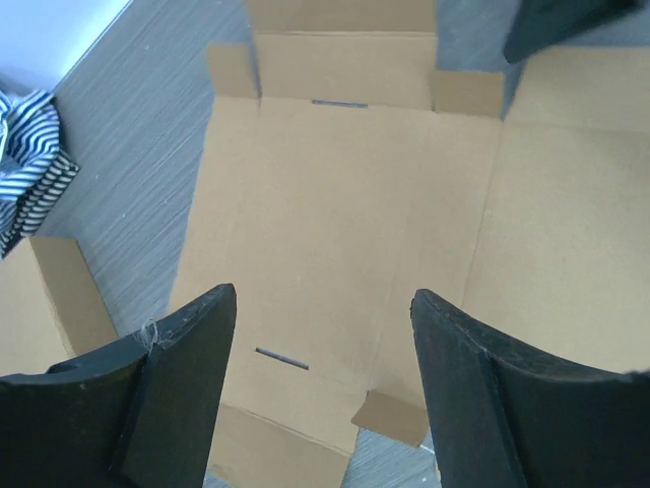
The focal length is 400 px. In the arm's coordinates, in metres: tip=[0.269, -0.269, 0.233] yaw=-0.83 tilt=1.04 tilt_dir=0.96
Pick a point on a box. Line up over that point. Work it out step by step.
Box: at (346, 197)
Going straight down, the gripper lands at: (404, 293)
Gap right in the picture: about -0.053 m
Gap up in the picture: about 0.089 m
Picture right, in the arm's axes = (cos(yaw), sin(yaw)) = (cos(-0.83), sin(-0.83)) = (0.675, -0.738)
Picture up, in the arm's axes = (-sin(yaw), cos(yaw)) = (0.738, 0.675)
Move = gap right * picture right + gap up * picture up = -0.053 * (0.675, -0.738) + 0.089 * (0.738, 0.675) = (0.030, 0.099) m
Goal = tip + move = (0.269, -0.269) + (0.030, 0.099) = (0.299, -0.170) m
Distance to move = sqrt(0.030^2 + 0.099^2) = 0.103 m
Already lined up (within 0.02 m)? 0.103 >= 0.02, so no
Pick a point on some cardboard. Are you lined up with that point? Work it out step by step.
Cardboard: at (55, 315)
Going straight down, the gripper lands at: (404, 293)
Gap right in the picture: about -0.365 m
Gap up in the picture: about -0.030 m
Picture right, in the arm's axes = (cos(yaw), sin(yaw)) = (cos(-0.83), sin(-0.83)) = (0.675, -0.738)
Picture up, in the arm's axes = (-sin(yaw), cos(yaw)) = (0.738, 0.675)
Move = gap right * picture right + gap up * picture up = -0.365 * (0.675, -0.738) + (-0.030) * (0.738, 0.675) = (-0.269, 0.249) m
Goal = tip + move = (0.269, -0.269) + (-0.269, 0.249) = (0.000, -0.020) m
Distance to move = sqrt((-0.269)^2 + 0.249^2) = 0.367 m
Lined up (within 0.02 m)? 0.367 >= 0.02, so no
